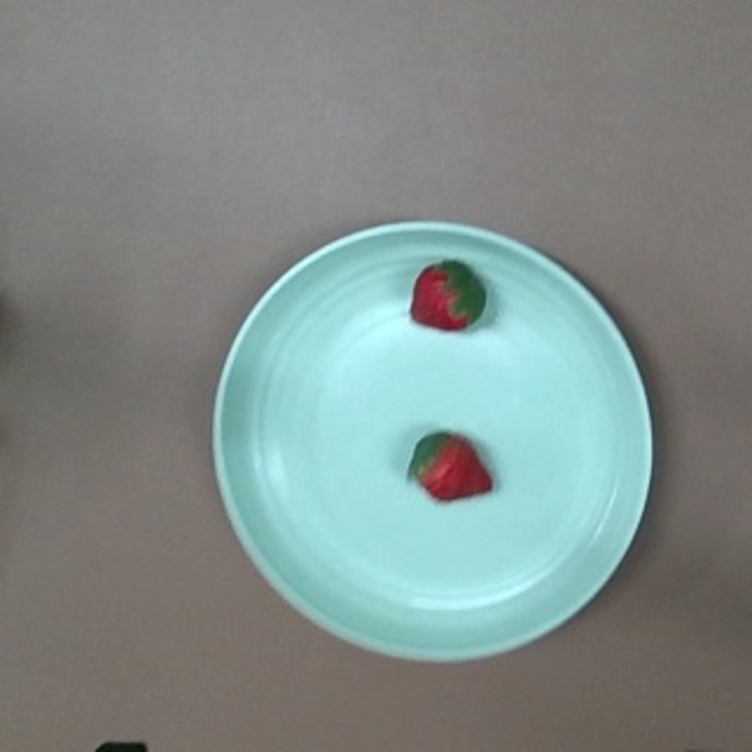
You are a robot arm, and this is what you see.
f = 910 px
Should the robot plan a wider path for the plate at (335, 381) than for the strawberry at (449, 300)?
yes
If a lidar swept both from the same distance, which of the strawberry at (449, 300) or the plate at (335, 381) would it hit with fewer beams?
the strawberry
